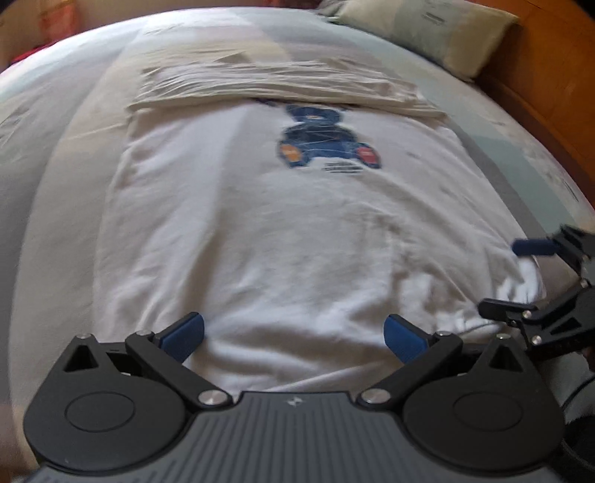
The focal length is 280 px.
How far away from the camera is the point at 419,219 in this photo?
0.22 meters

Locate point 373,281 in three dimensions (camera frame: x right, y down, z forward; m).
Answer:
(0.053, 0.021, 0.180)

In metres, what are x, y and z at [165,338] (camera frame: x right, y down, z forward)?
(-0.052, 0.035, 0.100)

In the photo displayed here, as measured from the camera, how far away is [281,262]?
0.18 meters

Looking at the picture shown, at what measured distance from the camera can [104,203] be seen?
0.18 metres

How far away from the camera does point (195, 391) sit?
0.208ft

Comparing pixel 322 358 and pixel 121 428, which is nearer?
pixel 121 428

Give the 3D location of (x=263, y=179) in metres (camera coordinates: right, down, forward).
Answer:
(-0.025, -0.058, 0.219)

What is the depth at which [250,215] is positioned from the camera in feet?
0.64

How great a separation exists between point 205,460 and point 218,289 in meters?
0.12

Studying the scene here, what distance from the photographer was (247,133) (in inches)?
9.92

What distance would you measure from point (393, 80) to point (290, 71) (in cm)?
19.3

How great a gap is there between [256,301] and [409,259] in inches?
4.59

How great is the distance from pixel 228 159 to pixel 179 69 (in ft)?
0.80

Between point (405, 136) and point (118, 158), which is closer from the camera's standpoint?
point (118, 158)

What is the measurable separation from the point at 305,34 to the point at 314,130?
0.55 m

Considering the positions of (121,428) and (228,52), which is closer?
(121,428)

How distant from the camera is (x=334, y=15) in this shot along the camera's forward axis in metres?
0.91

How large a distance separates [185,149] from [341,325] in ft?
0.66

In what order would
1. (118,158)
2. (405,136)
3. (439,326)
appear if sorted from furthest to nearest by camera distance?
1. (405,136)
2. (118,158)
3. (439,326)

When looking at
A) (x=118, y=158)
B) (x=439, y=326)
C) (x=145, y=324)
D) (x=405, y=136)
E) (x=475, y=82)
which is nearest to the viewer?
(x=145, y=324)

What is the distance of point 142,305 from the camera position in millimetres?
145

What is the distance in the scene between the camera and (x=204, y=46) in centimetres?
42.3
